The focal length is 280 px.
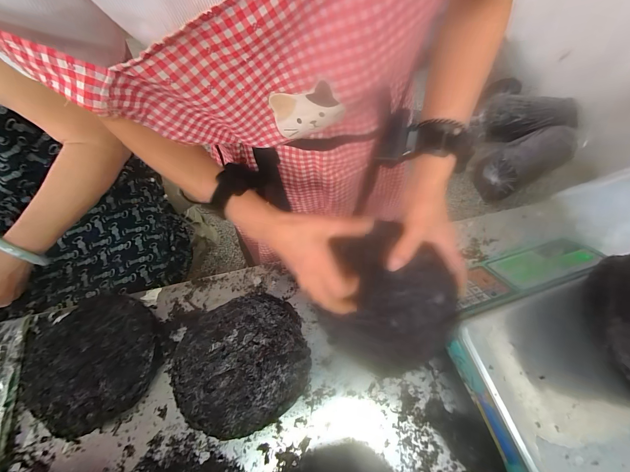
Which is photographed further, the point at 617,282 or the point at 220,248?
the point at 220,248

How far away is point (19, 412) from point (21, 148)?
1.395ft

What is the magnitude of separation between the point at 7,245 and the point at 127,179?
29.5cm

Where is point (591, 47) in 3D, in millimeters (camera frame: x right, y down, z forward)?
(1239, -845, 1245)

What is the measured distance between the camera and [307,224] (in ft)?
1.03

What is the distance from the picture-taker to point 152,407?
0.44m

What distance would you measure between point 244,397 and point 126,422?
0.19 m

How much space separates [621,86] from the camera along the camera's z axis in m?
1.17

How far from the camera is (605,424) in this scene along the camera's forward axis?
0.35m

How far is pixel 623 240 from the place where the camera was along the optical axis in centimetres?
55.7

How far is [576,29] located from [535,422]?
5.749 ft

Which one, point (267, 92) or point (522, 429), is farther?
point (522, 429)

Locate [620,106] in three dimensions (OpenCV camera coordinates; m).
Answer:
(1.289, -0.549, 1.173)

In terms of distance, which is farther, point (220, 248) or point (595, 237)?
point (220, 248)

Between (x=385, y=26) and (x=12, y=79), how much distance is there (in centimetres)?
49.8

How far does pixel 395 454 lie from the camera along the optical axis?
424 mm

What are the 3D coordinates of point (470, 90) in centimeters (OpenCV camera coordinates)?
(17.3, -16.3, 31.0)

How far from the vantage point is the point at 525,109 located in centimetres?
145.2

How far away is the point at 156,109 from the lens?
223mm

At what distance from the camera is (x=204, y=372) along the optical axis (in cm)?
43.8

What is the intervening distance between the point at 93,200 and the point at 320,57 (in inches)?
18.14

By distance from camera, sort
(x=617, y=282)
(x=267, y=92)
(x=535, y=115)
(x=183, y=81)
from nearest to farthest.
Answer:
(x=183, y=81) → (x=267, y=92) → (x=617, y=282) → (x=535, y=115)

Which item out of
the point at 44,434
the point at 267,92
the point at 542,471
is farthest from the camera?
the point at 44,434
